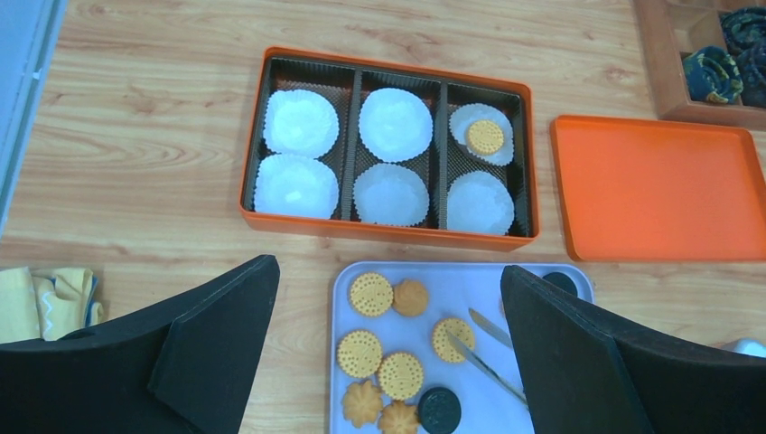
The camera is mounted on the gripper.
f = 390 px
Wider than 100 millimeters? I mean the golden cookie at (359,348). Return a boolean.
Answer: False
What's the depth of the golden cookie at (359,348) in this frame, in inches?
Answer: 15.9
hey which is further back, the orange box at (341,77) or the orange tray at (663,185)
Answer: orange tray
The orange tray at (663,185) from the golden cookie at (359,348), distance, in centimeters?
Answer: 47.0
